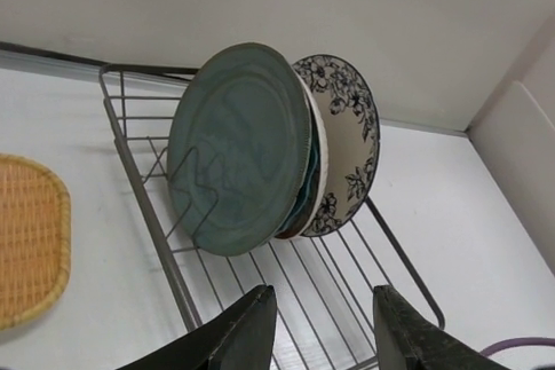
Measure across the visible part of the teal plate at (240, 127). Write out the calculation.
Actual size ≈ 21.7 cm
Opposite edges: (219, 255), (257, 45)
Apparent size = √((257 - 219)² + (255 - 45)²) = 213 px
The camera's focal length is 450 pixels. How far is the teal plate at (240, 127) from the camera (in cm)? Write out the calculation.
Distance from the camera = focal length × actual size / apparent size = 450 × 21.7 / 213 = 45.8 cm
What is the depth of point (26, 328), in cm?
39.4
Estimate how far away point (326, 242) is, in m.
0.622
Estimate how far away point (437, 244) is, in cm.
73.5
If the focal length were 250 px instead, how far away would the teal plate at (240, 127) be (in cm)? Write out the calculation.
Distance from the camera = focal length × actual size / apparent size = 250 × 21.7 / 213 = 25.5 cm
